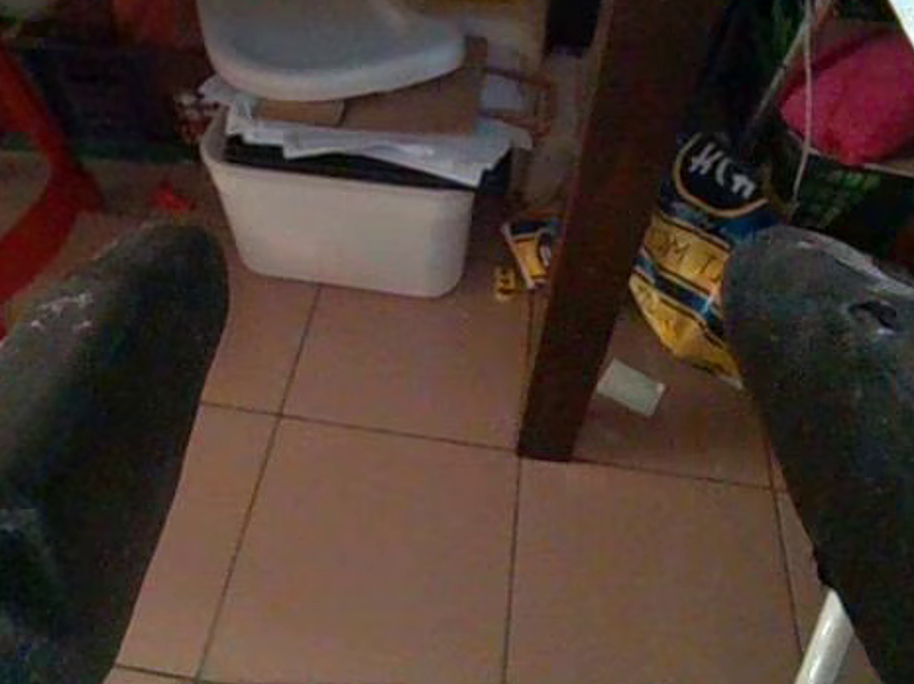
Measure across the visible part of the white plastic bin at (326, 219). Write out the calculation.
Actual size: about 29.4 cm
Edges: (217, 186), (463, 262)
Size in the image = sqrt((463 - 217)^2 + (262 - 186)^2) = 257 px
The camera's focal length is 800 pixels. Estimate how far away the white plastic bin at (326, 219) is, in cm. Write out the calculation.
Depth = focal length * actual size / size in the image = 800 * 29.4 / 257 = 91.5 cm
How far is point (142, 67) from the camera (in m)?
1.00
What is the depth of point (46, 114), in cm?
91.4
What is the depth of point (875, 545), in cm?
6.9
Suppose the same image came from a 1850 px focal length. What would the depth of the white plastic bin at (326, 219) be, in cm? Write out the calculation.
Depth = focal length * actual size / size in the image = 1850 * 29.4 / 257 = 211.6 cm
